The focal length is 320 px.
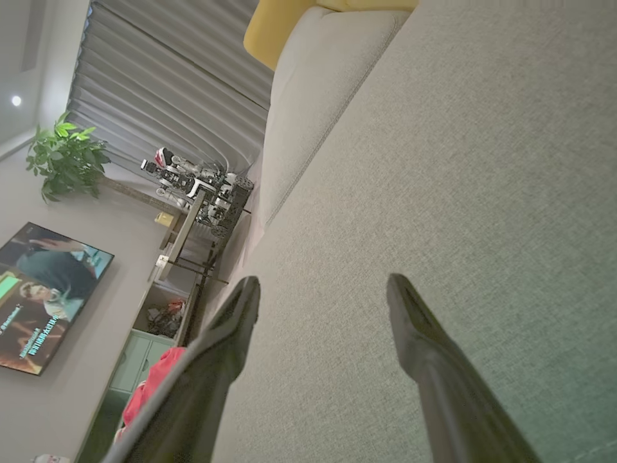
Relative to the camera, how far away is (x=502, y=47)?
207 millimetres

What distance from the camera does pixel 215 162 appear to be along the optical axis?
413.8 cm

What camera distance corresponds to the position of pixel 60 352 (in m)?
2.18

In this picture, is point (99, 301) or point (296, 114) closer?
point (296, 114)

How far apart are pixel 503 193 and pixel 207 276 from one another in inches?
129.48

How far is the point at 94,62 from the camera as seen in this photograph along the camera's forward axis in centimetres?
345.9

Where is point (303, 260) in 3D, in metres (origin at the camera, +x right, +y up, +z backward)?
(-0.005, -0.030, -0.330)

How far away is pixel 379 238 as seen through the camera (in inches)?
9.27

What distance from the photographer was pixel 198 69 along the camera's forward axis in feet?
11.64

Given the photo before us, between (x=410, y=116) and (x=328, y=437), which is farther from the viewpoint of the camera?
(x=410, y=116)

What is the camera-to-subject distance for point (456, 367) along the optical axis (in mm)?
67

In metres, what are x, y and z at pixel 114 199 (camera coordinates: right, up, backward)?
(-2.106, 0.342, -3.529)

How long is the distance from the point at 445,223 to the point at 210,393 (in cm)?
16.6

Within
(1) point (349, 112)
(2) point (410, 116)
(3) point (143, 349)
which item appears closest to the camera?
(2) point (410, 116)

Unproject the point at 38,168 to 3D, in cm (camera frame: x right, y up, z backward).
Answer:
(-261.7, 60.8, -313.9)

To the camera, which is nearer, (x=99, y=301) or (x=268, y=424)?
(x=268, y=424)

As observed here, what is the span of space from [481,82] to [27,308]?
9.835 feet

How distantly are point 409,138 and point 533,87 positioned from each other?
92mm

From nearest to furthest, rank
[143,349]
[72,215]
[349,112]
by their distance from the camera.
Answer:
[349,112]
[143,349]
[72,215]

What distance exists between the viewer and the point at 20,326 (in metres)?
2.13

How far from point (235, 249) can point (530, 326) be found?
105.00 inches

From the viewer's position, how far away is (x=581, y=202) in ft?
0.44

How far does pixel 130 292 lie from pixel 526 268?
10.494 feet
